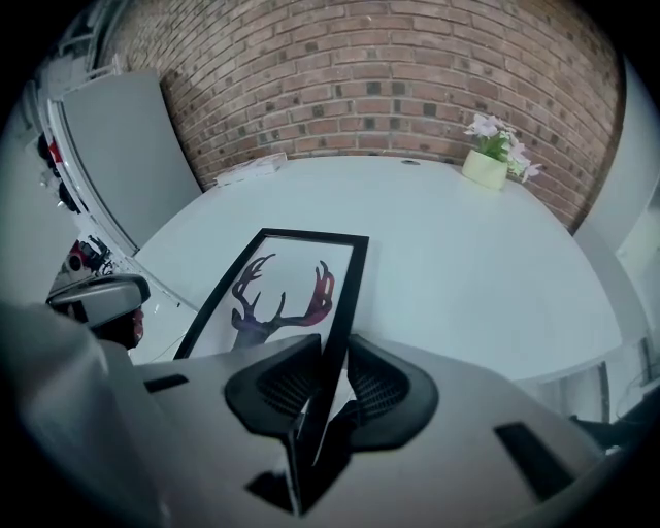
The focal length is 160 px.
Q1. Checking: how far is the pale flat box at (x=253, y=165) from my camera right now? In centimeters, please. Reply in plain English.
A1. About 46.4cm.

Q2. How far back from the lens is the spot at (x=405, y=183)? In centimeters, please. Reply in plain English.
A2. Around 30.9cm.

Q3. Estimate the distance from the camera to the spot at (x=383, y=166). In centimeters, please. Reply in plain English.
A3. Roughly 39.3cm from the viewpoint.

